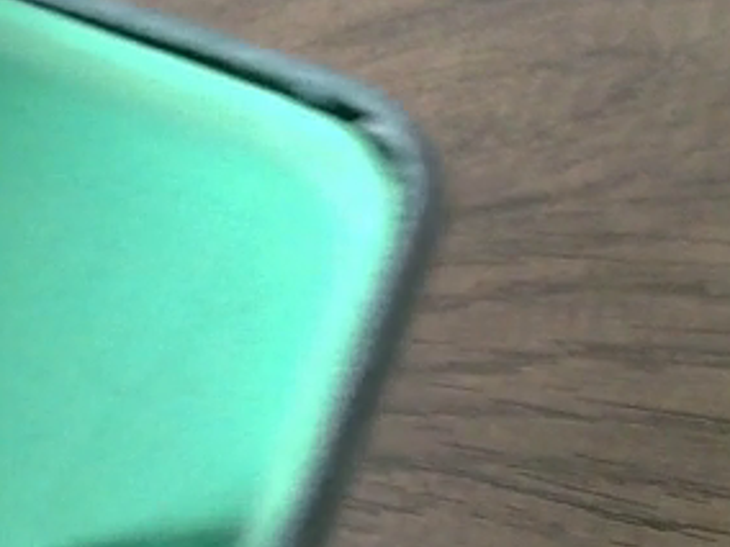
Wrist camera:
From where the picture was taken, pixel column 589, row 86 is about 7.1 inches away.
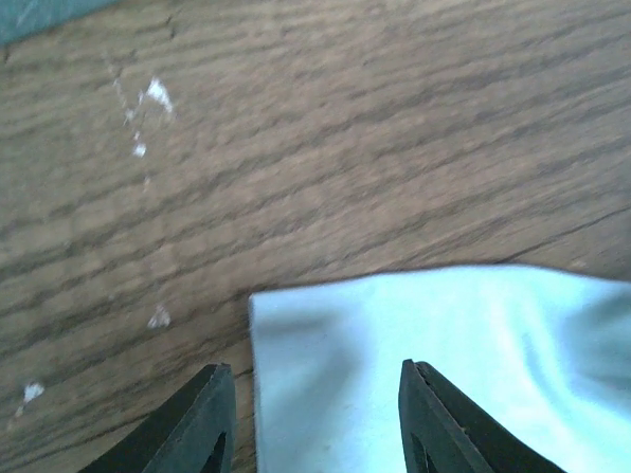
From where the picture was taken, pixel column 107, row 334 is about 4.2 inches away.
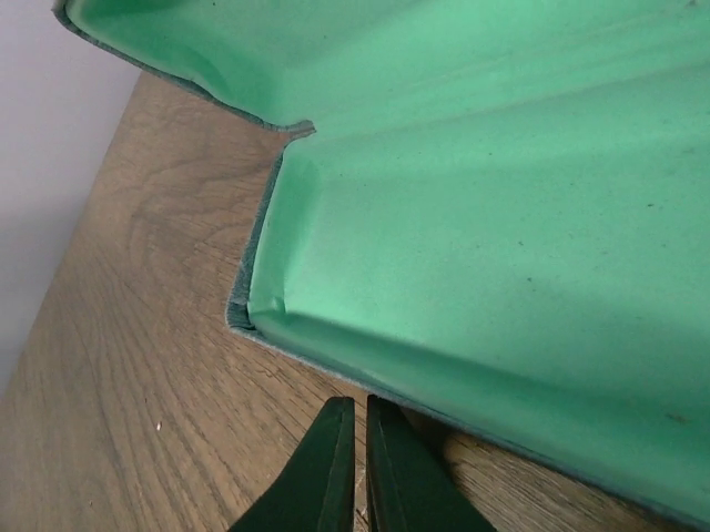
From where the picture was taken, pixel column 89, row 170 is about 20.6 inches away.
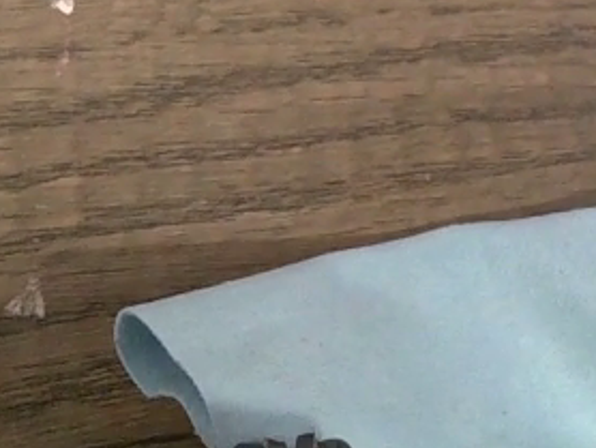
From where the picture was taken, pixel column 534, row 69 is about 6.2 inches away.
